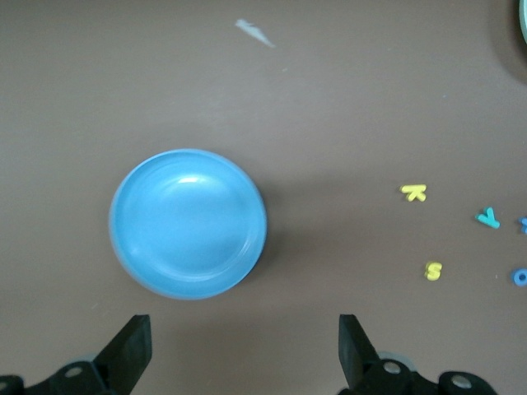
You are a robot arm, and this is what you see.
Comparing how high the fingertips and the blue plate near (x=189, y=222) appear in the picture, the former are lower.
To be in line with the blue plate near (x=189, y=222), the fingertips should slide 9cm left.
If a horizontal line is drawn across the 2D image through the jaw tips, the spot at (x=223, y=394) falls below it.
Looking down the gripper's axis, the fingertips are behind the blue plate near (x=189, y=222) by 26cm.
